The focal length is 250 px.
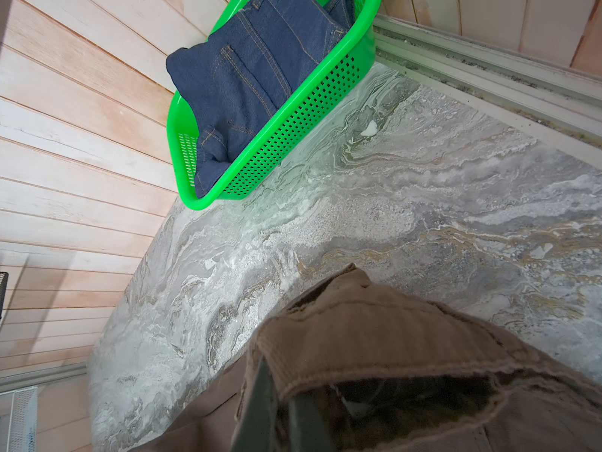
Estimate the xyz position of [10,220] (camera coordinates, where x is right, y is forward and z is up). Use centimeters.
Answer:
(-58.5, 45.2, 1.0)

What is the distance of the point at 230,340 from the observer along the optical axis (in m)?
0.422

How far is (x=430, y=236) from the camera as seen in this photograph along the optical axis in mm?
282

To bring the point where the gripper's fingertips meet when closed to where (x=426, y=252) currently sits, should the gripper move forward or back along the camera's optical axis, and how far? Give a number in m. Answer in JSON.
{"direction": "forward", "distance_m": 0.187}

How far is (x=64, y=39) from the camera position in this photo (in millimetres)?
356

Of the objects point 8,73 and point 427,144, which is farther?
point 8,73

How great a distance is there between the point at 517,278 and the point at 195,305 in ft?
1.586

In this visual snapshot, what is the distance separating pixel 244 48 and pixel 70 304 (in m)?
0.766

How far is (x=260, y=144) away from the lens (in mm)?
313

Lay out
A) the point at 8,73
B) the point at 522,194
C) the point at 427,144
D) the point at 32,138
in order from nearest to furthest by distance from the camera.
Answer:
the point at 522,194
the point at 427,144
the point at 8,73
the point at 32,138

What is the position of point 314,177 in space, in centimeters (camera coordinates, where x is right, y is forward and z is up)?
(1.7, 37.6, 6.7)

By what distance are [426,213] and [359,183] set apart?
85 mm

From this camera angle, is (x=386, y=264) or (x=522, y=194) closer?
(x=522, y=194)

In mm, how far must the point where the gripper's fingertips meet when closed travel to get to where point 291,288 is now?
277

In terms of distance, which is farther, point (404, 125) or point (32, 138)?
point (32, 138)

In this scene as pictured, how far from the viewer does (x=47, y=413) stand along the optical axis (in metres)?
0.689

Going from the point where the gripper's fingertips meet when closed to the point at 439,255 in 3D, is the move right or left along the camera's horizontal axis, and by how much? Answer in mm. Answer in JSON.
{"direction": "right", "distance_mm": 150}

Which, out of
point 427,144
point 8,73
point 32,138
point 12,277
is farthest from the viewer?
point 12,277

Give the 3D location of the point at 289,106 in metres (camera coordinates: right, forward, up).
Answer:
(-0.015, 0.292, 0.130)

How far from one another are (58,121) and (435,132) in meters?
0.598

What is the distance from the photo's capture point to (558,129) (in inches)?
10.22

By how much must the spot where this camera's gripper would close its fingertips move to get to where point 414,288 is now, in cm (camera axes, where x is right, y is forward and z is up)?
(12.8, 18.7, -1.2)

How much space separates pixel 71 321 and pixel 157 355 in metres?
0.375

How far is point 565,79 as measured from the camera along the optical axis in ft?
0.924

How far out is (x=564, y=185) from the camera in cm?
23.4

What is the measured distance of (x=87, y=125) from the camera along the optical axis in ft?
1.432

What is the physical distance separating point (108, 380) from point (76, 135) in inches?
24.47
